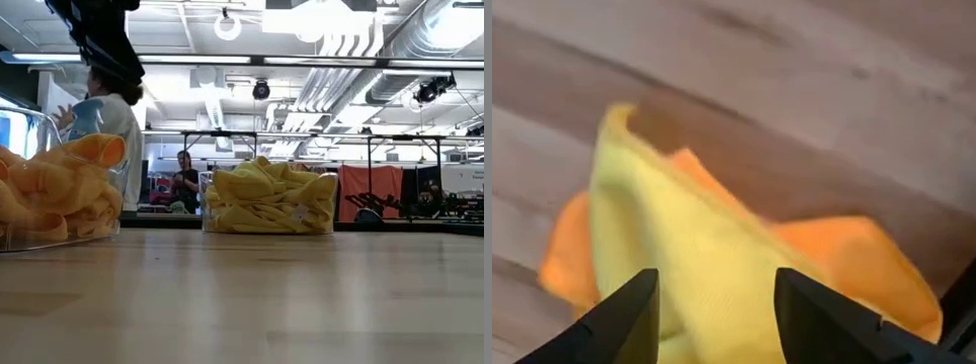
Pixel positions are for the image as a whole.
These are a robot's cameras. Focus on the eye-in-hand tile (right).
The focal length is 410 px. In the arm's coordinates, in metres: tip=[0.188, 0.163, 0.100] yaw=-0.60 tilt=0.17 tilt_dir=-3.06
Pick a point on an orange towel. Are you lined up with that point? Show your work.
Orange towel: pixel (868, 272)
Going straight down, the gripper lands at: (735, 153)
Error right in the picture ≈ 0.073 m
Error up in the picture ≈ -0.058 m
Picture right, in the arm's axes = (cos(yaw), sin(yaw)) = (cos(-0.60), sin(-0.60)) = (0.825, -0.565)
Picture up, in the arm's axes = (-sin(yaw), cos(yaw)) = (0.565, 0.825)
Move = error right × picture right + error up × picture up = 0.073 × (0.825, -0.565) + (-0.058) × (0.565, 0.825) = (0.027, -0.089) m
Target = tip + move = (0.188, 0.163) + (0.027, -0.089) = (0.215, 0.074) m
Length of the move = √(0.027² + (-0.089)²) = 0.093 m
Lined up (within 0.02 m)? 0.093 ≥ 0.02, so no
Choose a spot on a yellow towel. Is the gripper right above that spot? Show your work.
Yellow towel: pixel (698, 272)
Going straight down, the gripper lands at: (735, 153)
Error right in the picture ≈ -0.012 m
Error up in the picture ≈ -0.032 m
Picture right, in the arm's axes = (cos(yaw), sin(yaw)) = (cos(-0.60), sin(-0.60)) = (0.825, -0.565)
Picture up, in the arm's axes = (-sin(yaw), cos(yaw)) = (0.565, 0.825)
Move = error right × picture right + error up × picture up = -0.012 × (0.825, -0.565) + (-0.032) × (0.565, 0.825) = (-0.028, -0.020) m
Target = tip + move = (0.188, 0.163) + (-0.028, -0.020) = (0.160, 0.143) m
Length of the move = √((-0.028)² + (-0.020)²) = 0.034 m
Lined up (within 0.02 m)? 0.034 ≥ 0.02, so no
